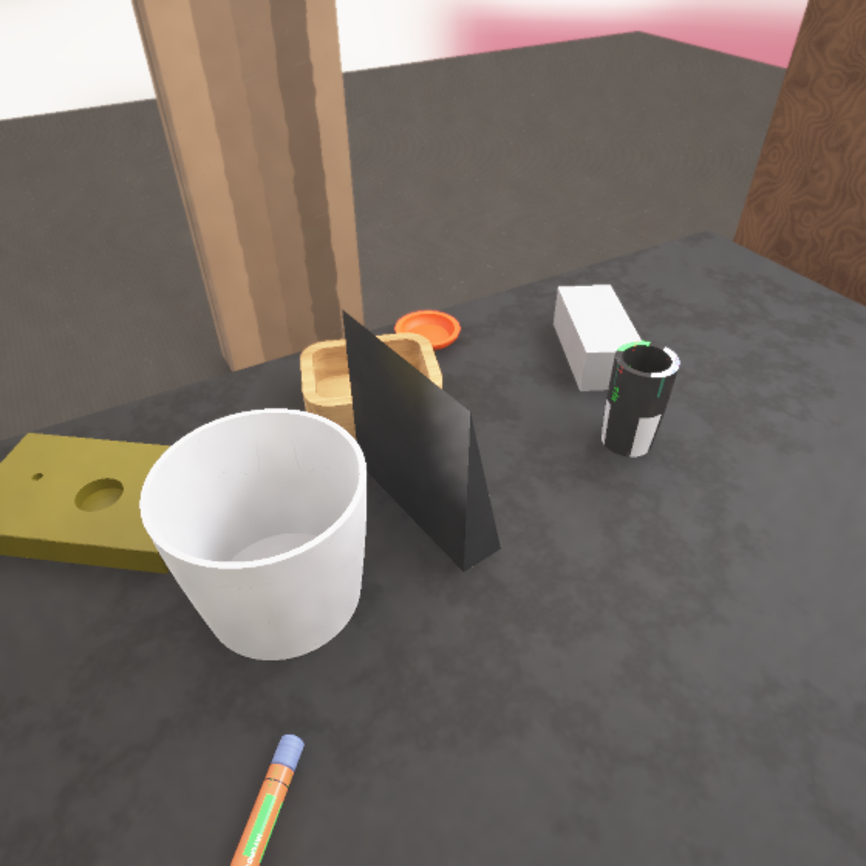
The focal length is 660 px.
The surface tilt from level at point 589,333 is 1°.
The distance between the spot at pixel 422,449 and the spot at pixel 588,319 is 21.9 cm.
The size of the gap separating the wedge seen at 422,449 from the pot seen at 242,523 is 3.5 cm.
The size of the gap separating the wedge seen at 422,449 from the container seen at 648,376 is 11.3 cm.
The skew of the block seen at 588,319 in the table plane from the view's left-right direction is 86°.
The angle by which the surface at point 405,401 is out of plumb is 0°.
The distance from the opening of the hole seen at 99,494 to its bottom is 0.9 cm.
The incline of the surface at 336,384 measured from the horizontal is 1°.
